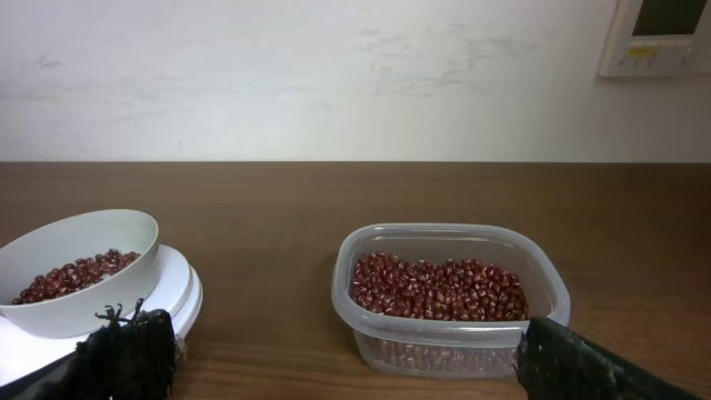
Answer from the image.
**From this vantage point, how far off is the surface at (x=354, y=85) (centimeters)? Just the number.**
57.2

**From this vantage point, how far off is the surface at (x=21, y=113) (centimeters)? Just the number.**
63.4

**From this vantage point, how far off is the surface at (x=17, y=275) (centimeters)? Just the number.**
28.5

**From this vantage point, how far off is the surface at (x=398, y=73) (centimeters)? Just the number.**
55.9

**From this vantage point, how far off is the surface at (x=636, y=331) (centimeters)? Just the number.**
30.2

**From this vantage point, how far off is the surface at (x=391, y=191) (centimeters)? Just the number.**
53.4

